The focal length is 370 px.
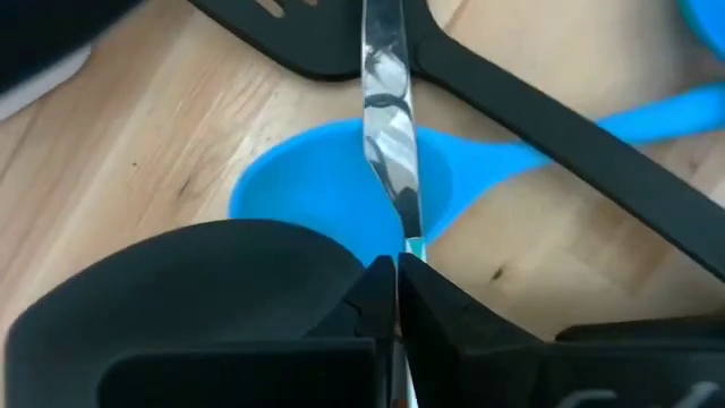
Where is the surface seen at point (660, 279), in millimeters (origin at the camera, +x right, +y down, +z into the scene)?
(130, 31, 159)

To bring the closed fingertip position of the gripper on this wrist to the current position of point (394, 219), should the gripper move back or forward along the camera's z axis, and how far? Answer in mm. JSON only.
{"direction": "forward", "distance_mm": 29}

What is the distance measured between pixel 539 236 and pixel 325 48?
0.385 feet

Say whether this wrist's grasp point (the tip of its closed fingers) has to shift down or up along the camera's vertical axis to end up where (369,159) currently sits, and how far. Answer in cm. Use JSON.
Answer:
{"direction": "up", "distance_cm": 3.6}

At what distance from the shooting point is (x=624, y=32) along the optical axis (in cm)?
14.9

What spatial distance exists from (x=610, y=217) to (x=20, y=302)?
0.836 ft

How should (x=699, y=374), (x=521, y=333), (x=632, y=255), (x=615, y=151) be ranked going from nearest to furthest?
(x=699, y=374) < (x=521, y=333) < (x=615, y=151) < (x=632, y=255)

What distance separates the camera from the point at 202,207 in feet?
0.502

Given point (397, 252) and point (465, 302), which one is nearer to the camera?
point (465, 302)

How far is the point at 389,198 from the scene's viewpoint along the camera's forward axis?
130 millimetres

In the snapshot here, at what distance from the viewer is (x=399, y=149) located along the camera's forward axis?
12.8 centimetres

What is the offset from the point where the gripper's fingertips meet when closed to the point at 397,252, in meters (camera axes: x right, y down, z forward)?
(0.002, -0.002, 0.030)

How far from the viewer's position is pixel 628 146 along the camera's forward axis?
0.445ft

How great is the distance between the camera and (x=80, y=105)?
0.149m

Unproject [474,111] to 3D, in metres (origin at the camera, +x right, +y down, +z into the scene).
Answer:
(0.045, -0.040, 0.151)

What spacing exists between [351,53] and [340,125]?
32 millimetres

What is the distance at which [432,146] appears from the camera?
0.447 ft

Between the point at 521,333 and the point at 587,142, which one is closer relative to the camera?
the point at 521,333

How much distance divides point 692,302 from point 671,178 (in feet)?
0.212

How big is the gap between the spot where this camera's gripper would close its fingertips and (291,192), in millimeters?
52

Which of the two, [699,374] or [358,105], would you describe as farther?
[358,105]

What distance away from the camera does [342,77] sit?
0.145 m

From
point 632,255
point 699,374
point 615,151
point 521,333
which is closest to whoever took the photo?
point 699,374

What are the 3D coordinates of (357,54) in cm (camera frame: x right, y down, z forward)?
(-0.3, -5.9, 14.2)

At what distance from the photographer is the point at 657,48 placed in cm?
15.0

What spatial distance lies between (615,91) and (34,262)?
255mm
